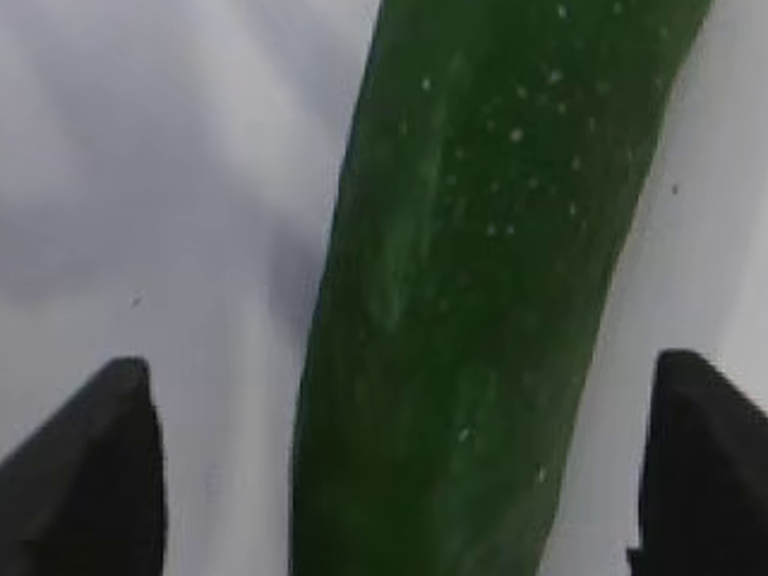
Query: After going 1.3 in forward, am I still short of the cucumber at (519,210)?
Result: Yes.
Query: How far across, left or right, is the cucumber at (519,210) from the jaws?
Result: Right by 0.019 m.
